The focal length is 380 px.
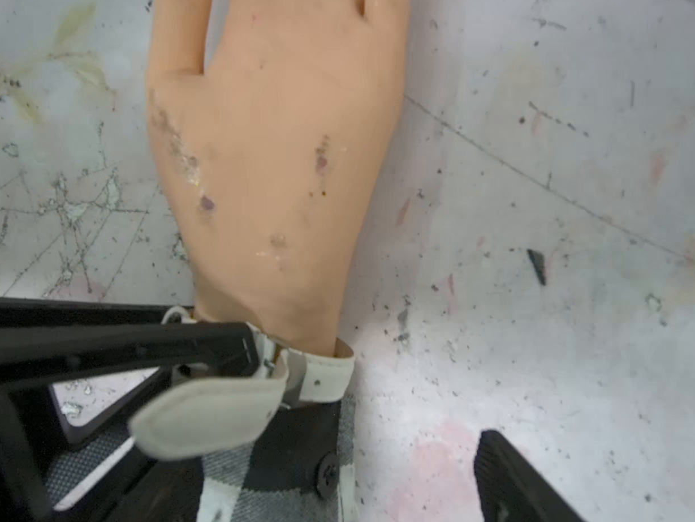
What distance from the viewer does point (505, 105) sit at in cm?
13.1

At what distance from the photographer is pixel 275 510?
12.4 cm

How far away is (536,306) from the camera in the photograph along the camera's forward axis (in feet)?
0.450

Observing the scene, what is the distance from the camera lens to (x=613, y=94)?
0.405 feet

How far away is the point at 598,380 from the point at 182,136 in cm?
15.7

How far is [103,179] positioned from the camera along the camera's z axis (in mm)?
176

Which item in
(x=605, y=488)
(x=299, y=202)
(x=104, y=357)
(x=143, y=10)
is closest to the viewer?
(x=104, y=357)

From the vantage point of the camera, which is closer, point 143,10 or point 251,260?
point 251,260

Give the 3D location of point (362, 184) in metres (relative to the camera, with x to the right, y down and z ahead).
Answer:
(0.005, -0.023, 0.120)

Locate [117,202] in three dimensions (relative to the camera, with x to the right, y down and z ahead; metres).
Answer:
(-0.109, -0.026, 0.176)

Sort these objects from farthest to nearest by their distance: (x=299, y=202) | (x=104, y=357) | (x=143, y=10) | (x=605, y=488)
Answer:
(x=143, y=10), (x=605, y=488), (x=299, y=202), (x=104, y=357)

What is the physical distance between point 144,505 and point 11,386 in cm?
4.0

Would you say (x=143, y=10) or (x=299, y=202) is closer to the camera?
(x=299, y=202)

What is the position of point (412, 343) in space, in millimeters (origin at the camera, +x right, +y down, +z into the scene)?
(25, 29, 150)

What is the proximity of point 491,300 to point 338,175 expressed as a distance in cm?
7.1

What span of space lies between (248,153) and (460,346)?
0.325 ft

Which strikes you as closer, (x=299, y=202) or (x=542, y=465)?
(x=299, y=202)

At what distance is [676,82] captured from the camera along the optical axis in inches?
4.69

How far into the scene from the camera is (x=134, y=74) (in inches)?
6.50

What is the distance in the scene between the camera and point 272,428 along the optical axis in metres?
0.124

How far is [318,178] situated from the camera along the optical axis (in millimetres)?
113

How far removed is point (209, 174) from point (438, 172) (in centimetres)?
8.0
